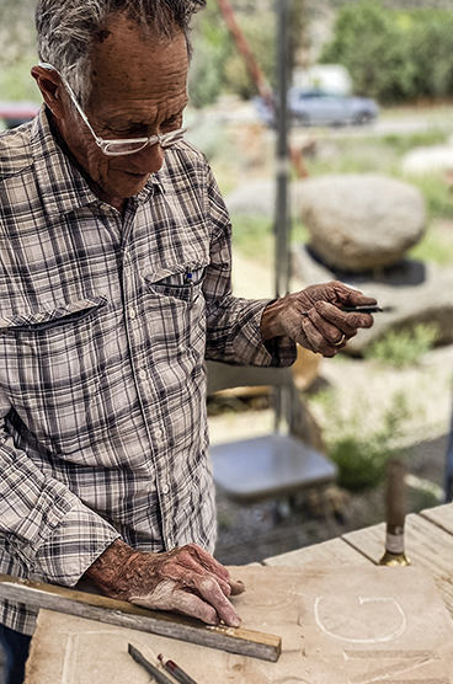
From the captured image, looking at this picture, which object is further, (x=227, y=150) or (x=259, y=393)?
(x=227, y=150)

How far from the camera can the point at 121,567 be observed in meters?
1.18

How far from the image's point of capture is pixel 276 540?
12.1 feet

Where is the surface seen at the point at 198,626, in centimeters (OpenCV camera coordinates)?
(-4, 37, 110)

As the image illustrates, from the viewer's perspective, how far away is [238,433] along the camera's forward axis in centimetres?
477

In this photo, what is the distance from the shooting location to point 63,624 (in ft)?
3.71

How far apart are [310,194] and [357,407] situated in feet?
5.36

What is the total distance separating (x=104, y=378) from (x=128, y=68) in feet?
1.53

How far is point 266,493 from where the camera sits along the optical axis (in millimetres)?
2900

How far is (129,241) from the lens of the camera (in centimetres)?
132

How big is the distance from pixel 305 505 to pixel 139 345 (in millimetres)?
2754

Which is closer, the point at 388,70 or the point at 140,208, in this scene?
the point at 140,208

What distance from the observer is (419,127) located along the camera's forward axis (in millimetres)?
19441

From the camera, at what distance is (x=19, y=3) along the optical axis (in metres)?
28.8

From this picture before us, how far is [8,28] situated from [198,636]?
98.7ft

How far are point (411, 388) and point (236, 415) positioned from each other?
116cm

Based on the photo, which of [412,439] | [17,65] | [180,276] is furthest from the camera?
[17,65]

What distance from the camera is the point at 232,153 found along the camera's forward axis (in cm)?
1193

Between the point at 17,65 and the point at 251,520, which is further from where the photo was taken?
the point at 17,65

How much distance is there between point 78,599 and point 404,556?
54cm

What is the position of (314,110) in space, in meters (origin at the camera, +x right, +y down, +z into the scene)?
(2.41, -6.35, 22.23)

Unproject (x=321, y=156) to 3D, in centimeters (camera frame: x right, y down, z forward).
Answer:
(171, -332, 1461)

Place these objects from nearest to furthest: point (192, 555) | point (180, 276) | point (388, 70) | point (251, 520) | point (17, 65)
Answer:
point (192, 555), point (180, 276), point (251, 520), point (17, 65), point (388, 70)
